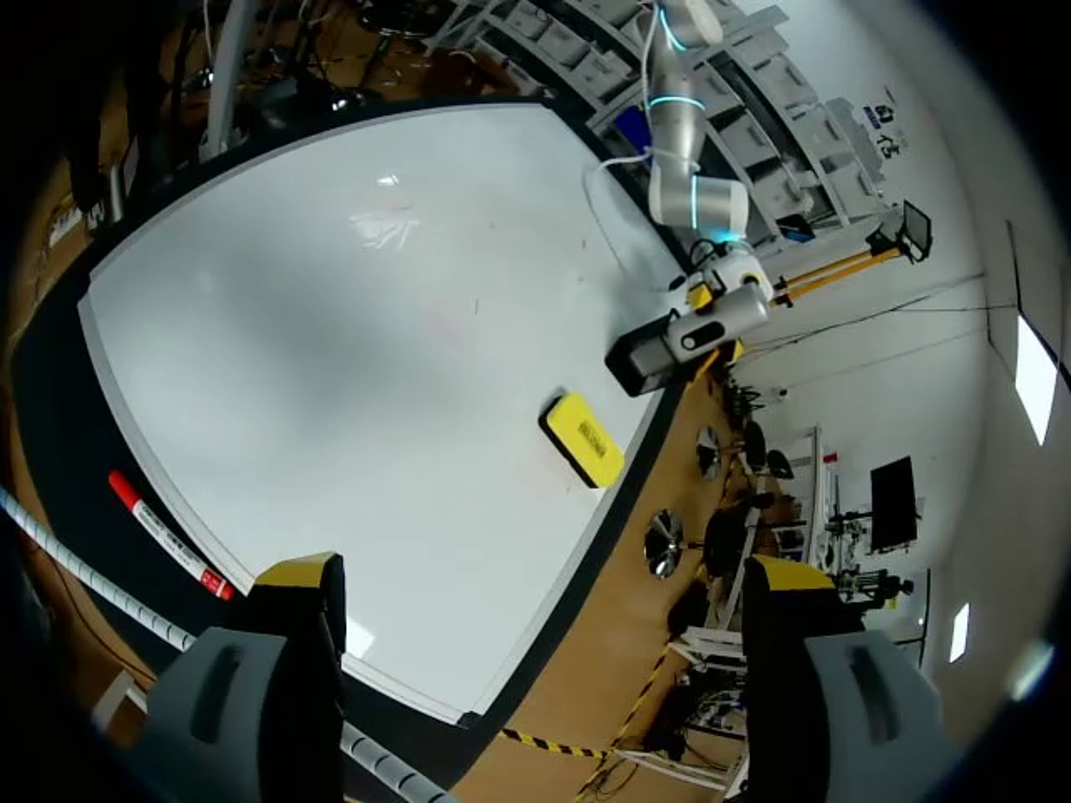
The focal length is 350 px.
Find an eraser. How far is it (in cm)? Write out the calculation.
Pixel: (584, 440)
Endpoints: (552, 400), (615, 481)
Apparent size = √((615 − 552)² + (481 − 400)²) = 103 px
Actual size ≈ 11.7 cm
Distance = focal length × actual size / apparent size = 350 × 11.7 / 103 = 39.8 cm
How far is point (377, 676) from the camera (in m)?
0.208
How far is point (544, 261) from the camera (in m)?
0.441
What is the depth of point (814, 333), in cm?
206.2
